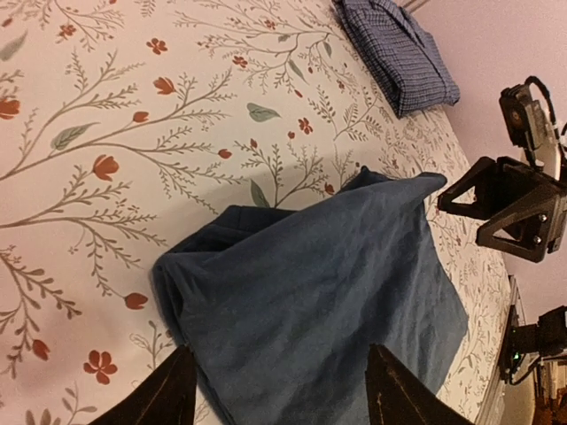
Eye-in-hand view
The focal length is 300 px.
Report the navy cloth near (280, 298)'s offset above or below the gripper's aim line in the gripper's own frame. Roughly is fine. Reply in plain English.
It's 0.03 metres down.
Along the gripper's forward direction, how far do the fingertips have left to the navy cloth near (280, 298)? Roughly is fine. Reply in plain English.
The navy cloth near (280, 298) is 0.06 metres ahead.
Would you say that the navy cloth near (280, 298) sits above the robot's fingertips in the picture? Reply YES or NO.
YES.
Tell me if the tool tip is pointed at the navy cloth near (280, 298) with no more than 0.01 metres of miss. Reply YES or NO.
NO
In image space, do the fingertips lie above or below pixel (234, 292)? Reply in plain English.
The fingertips appear below pixel (234, 292) in the photo.
